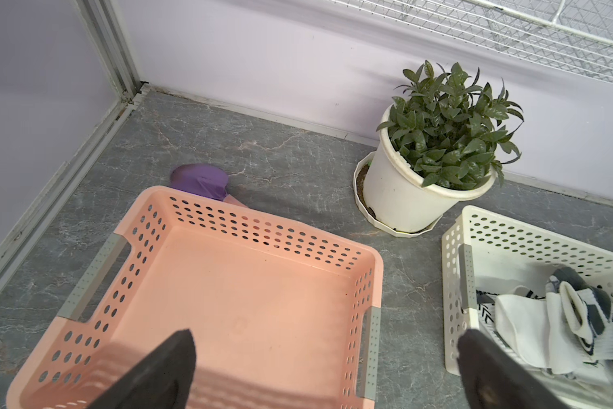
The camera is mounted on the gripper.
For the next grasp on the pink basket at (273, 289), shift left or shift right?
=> left
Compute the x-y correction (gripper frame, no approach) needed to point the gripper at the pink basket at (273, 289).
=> Left 6.4 centimetres and down 18.8 centimetres.
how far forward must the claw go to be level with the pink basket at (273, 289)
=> Approx. 21.1 centimetres.
